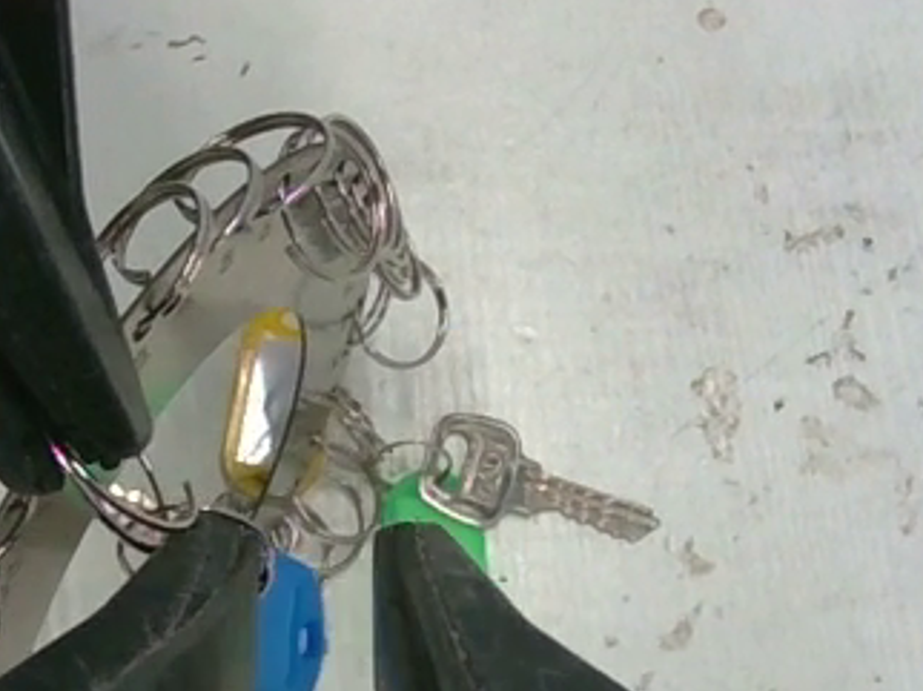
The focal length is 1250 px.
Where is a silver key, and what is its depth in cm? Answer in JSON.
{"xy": [503, 485], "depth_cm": 27.7}
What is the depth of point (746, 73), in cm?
30.7
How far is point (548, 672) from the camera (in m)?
0.095
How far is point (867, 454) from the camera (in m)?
0.282
